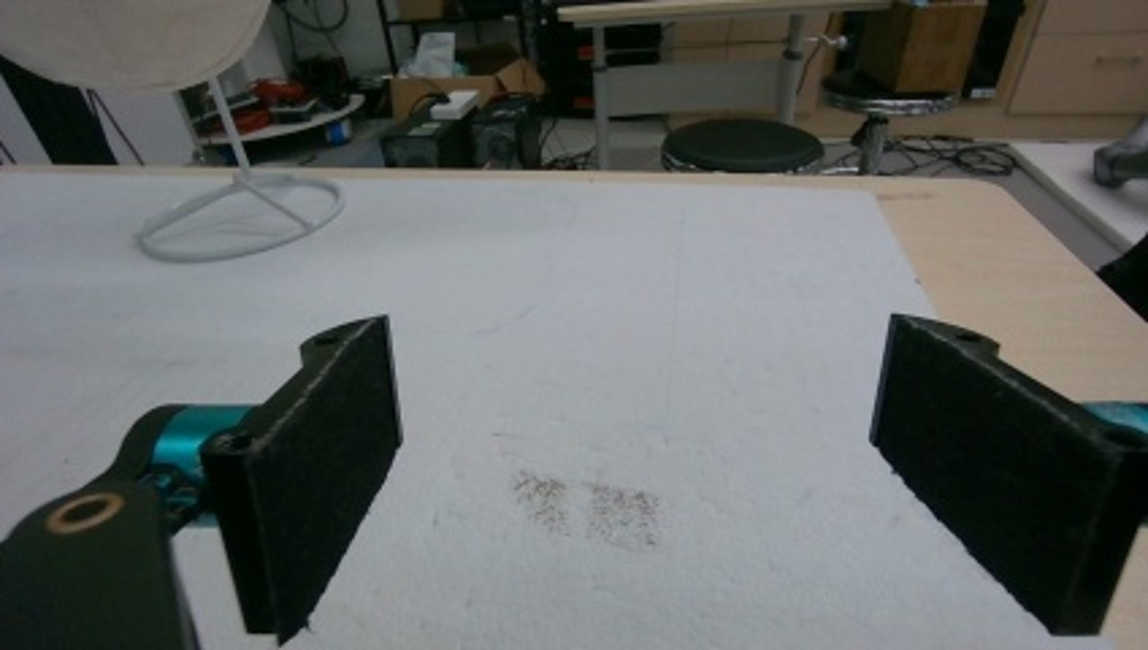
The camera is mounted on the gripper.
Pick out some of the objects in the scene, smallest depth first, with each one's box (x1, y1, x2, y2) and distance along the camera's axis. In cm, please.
white desk: [0, 171, 1148, 650], 23.9 cm
white wire stand: [138, 79, 344, 263], 43.5 cm
black round stool: [661, 119, 823, 173], 119.1 cm
cardboard box: [858, 0, 986, 92], 129.5 cm
black round stool: [820, 70, 958, 176], 144.4 cm
white desk: [1013, 141, 1148, 252], 167.8 cm
white desk: [558, 0, 891, 171], 185.7 cm
wooden drawer cabinet: [1010, 0, 1148, 114], 214.6 cm
cardboard box: [390, 43, 544, 119], 269.4 cm

